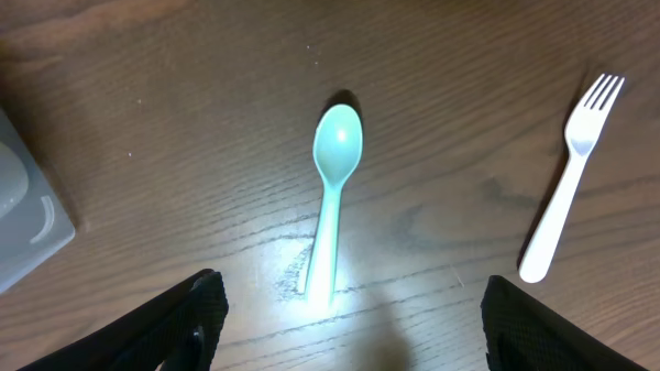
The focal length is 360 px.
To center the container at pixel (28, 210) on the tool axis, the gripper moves 228 mm left and 58 mm down.
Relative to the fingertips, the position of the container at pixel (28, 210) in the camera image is higher.
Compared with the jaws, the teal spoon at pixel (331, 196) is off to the left.
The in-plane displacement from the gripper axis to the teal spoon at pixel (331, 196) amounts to 13 mm left and 48 mm down.
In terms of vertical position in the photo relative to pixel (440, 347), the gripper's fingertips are further up.
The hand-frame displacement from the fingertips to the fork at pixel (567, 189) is 156 mm right, 47 mm down and 156 mm forward.
